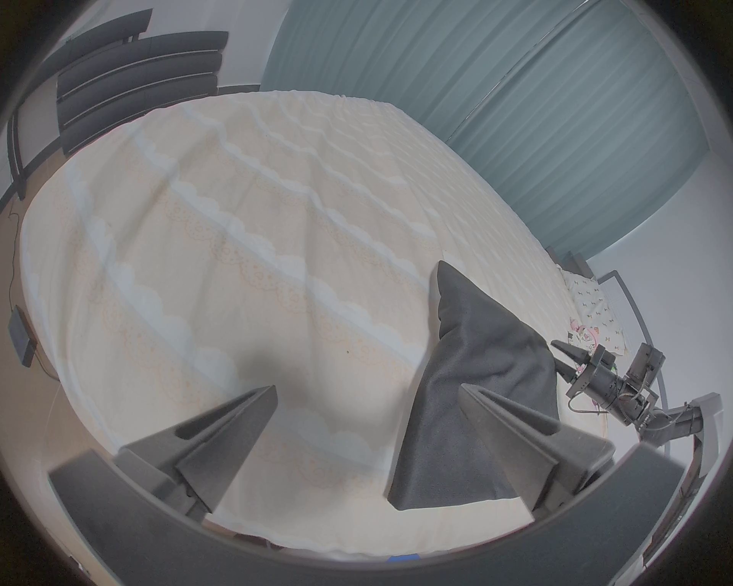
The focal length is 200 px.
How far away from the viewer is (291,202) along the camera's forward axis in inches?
6.16

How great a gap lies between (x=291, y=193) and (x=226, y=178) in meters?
0.06

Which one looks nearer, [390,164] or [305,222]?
[305,222]

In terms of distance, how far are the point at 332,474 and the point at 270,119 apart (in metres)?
0.38

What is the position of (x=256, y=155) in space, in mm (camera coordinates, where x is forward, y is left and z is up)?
(164, 114, 144)

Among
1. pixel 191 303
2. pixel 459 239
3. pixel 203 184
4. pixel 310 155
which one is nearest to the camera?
pixel 191 303

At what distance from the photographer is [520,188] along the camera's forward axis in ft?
3.80

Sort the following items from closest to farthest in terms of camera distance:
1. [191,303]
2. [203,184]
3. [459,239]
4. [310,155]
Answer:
[191,303] < [203,184] < [310,155] < [459,239]

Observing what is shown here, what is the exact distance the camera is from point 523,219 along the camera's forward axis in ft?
4.32

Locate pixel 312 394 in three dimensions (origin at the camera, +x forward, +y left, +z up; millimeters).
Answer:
(100, 30, -56)

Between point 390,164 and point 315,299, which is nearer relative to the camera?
point 315,299

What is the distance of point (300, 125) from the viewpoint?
23.3 centimetres

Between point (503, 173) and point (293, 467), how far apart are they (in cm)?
178.6

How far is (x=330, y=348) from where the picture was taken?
0.12 metres

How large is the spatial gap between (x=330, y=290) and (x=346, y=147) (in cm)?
25.4

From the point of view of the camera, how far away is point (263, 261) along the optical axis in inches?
4.74

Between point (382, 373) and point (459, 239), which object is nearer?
point (382, 373)

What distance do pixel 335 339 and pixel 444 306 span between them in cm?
10.2

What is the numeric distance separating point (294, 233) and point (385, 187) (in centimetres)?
16.6

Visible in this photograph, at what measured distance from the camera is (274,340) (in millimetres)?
103

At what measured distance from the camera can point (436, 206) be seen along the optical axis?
0.31 meters

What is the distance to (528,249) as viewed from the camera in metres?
0.66

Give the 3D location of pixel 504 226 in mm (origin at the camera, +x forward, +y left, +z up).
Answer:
(576, -477, 231)
